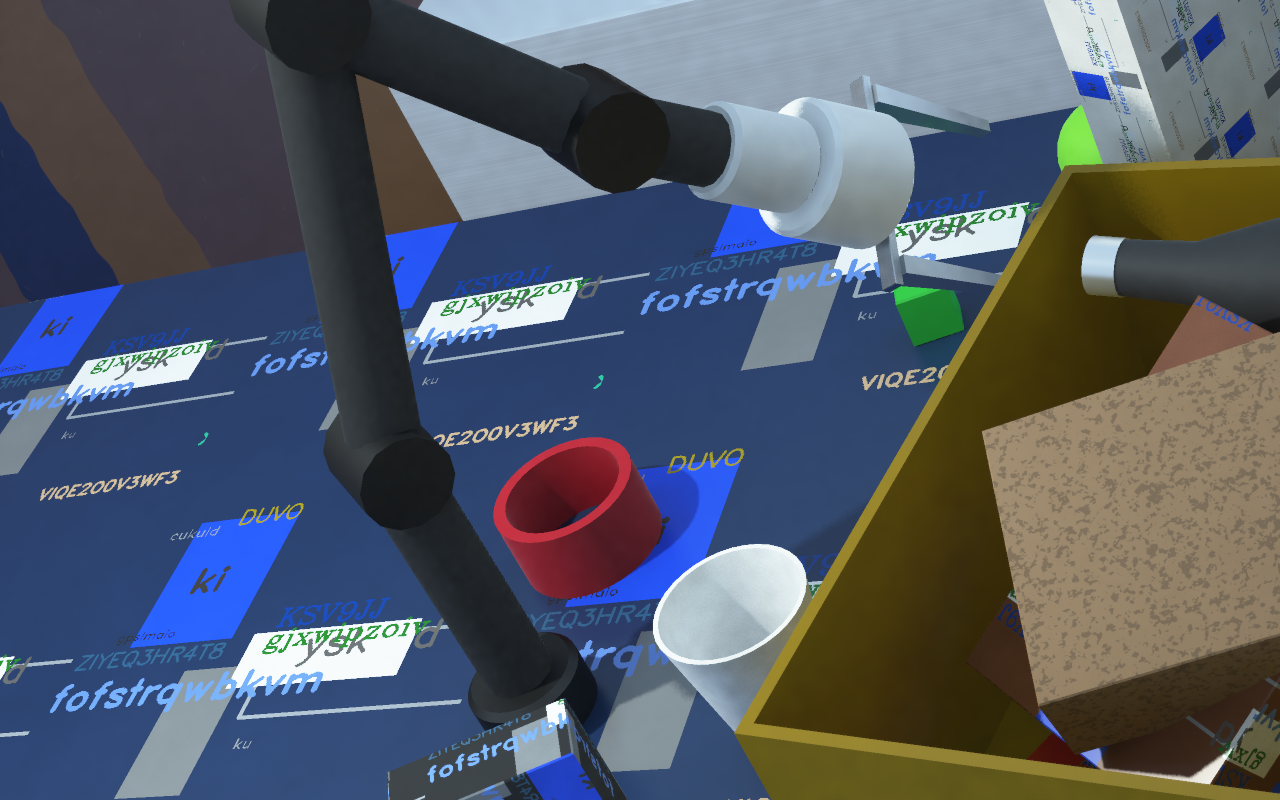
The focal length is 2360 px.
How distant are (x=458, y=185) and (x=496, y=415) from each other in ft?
3.891

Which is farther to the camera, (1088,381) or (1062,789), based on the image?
(1088,381)

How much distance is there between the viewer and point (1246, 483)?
1.015 m

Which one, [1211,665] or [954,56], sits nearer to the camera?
[1211,665]

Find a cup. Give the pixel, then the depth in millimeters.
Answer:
(732, 622), 1290 millimeters

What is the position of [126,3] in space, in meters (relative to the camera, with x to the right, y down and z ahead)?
(-0.749, -0.578, 3.444)

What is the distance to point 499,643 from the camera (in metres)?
1.301

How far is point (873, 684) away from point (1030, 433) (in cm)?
13.9

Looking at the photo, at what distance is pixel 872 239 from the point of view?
1.292 m

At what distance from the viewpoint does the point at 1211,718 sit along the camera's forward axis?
1.015 meters

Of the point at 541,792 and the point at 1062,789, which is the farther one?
the point at 541,792

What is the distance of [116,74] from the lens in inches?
137.03

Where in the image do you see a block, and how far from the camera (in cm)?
(928, 313), 146.6 cm

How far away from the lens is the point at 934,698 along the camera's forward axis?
114.9 cm

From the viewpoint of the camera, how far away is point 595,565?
1413 mm

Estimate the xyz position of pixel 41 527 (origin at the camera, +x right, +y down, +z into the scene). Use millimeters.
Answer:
(-445, 95, 1756)

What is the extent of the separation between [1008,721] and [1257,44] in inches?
15.29

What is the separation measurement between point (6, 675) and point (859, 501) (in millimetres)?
624

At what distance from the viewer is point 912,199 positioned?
5.290 ft
